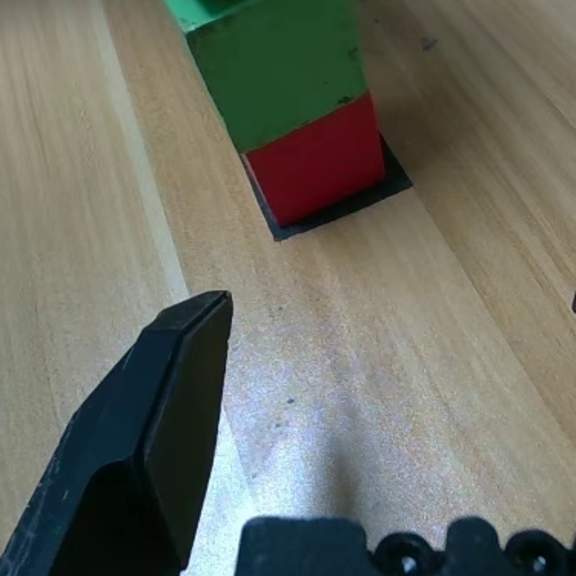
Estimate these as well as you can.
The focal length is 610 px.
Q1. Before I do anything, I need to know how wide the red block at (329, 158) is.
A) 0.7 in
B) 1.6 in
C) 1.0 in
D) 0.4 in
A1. B

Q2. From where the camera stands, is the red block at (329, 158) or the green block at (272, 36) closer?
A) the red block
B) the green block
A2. B

